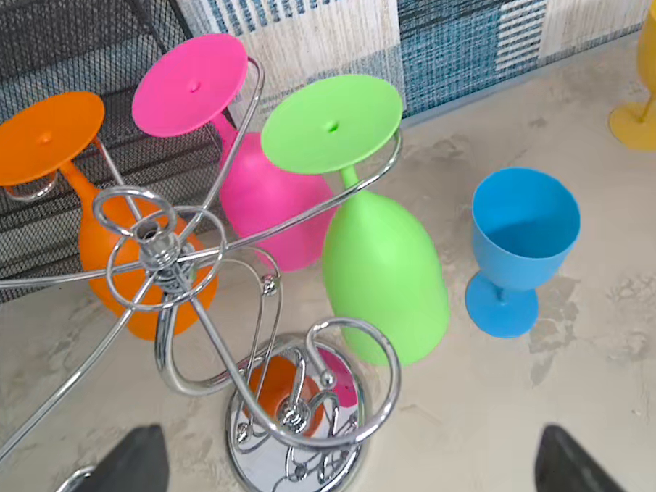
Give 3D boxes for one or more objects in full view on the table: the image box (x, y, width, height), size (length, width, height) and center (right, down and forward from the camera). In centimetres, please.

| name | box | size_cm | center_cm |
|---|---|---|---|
| blue plastic goblet | [465, 168, 116, 170] | [8.8, 8.4, 16.8] | [17.6, 0.9, 45.9] |

